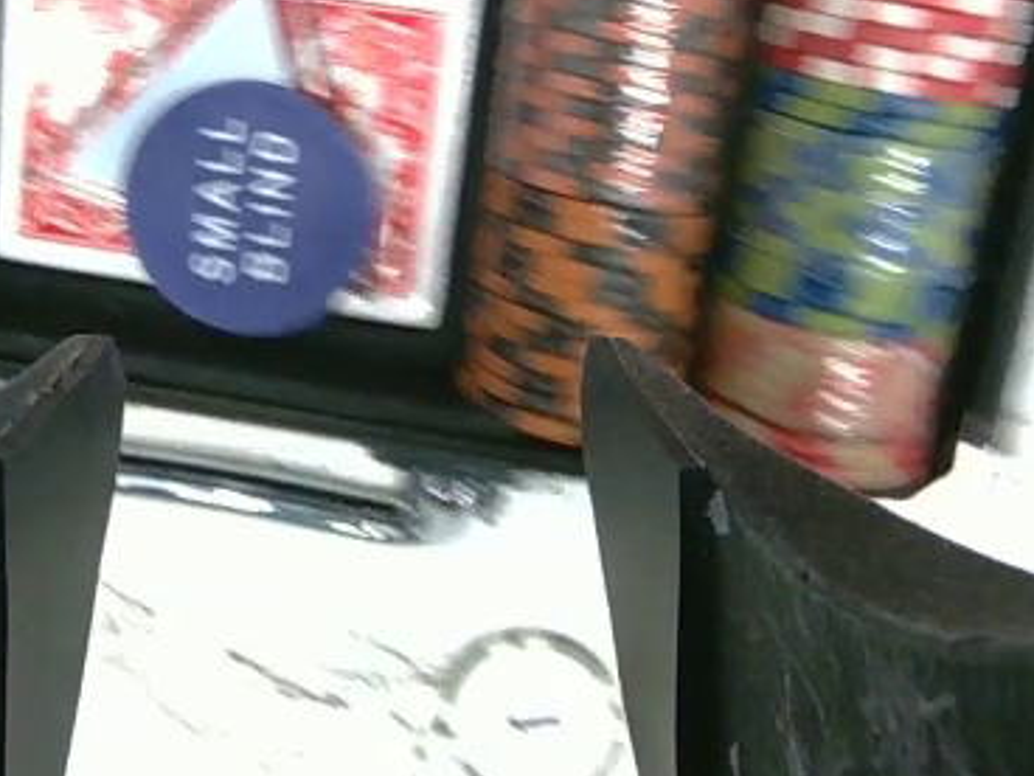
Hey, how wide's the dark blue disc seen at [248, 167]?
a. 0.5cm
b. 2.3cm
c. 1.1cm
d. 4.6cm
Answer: d
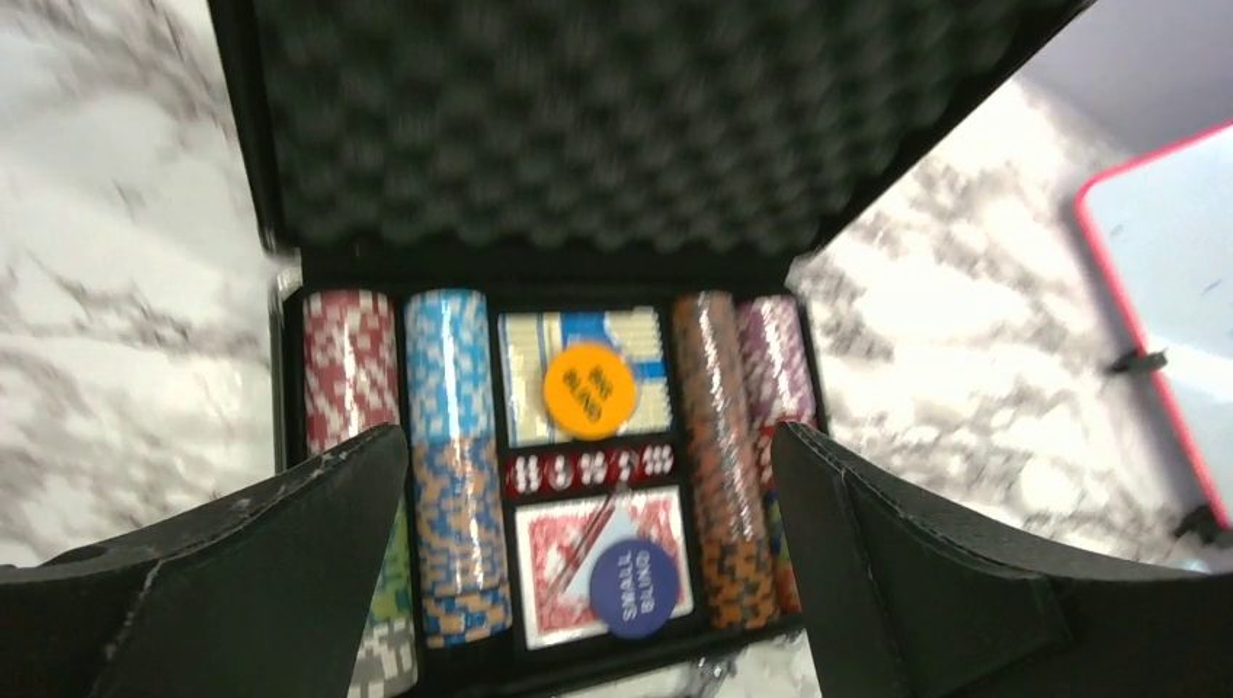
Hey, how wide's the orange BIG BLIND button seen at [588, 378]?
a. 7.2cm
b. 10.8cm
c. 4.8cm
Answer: c
